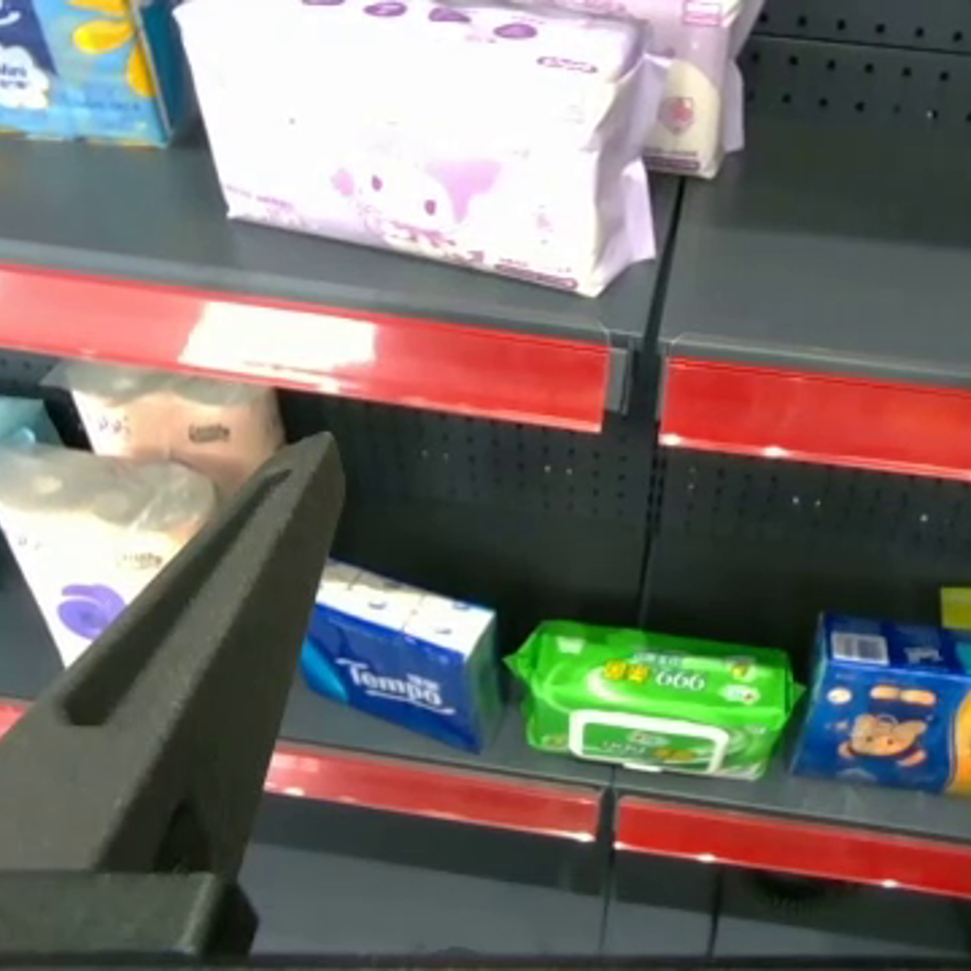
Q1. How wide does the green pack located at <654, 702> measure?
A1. approx. 0.096 m

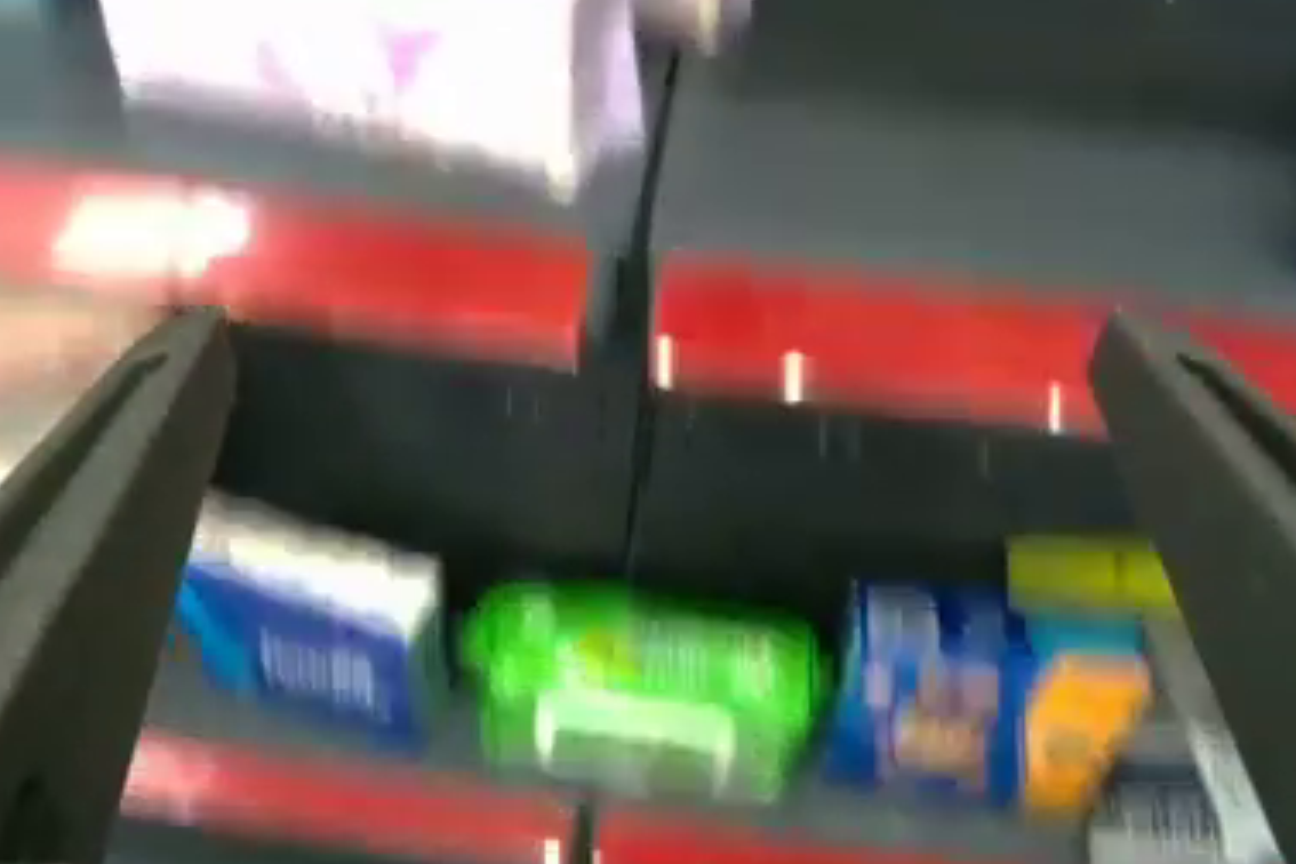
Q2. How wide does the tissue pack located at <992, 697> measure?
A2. approx. 0.161 m

